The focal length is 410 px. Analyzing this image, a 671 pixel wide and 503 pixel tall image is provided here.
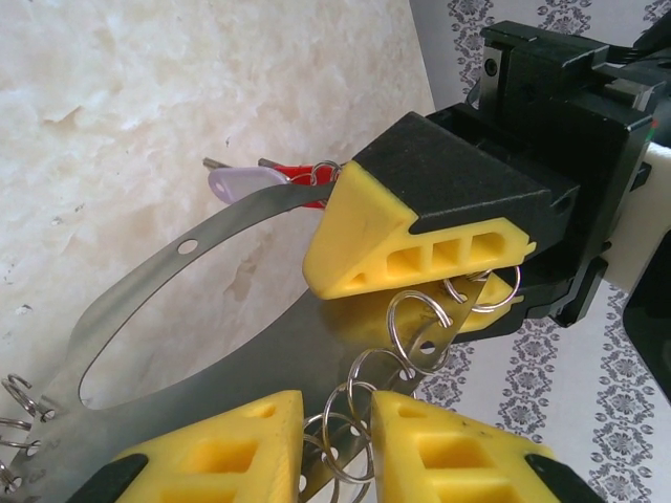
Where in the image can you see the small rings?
(346, 424)

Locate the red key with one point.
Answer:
[299,171]

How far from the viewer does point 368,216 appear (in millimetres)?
113

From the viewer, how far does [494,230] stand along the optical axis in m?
0.109

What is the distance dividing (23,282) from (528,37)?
281 mm

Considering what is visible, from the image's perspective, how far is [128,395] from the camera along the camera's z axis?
0.304m

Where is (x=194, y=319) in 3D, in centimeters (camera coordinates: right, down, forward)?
(-11.9, 5.3, 34.8)

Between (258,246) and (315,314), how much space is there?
28.3 centimetres

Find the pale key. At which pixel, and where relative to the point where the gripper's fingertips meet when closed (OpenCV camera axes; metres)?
[243, 184], offset (-0.045, -0.070, 0.106)

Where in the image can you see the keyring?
(210,246)

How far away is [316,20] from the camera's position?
0.440 metres

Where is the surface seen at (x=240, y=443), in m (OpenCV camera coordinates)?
(-0.016, 0.033, 0.071)

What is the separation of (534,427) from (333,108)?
1.859 ft

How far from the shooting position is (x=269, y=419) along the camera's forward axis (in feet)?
0.249

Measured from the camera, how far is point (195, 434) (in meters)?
0.071

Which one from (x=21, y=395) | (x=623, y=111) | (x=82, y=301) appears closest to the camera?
(x=623, y=111)

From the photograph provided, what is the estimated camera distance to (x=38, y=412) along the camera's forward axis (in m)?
0.245

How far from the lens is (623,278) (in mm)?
139

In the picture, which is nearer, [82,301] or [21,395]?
[21,395]

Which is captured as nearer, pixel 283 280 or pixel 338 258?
pixel 338 258

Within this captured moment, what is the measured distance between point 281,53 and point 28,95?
0.234m
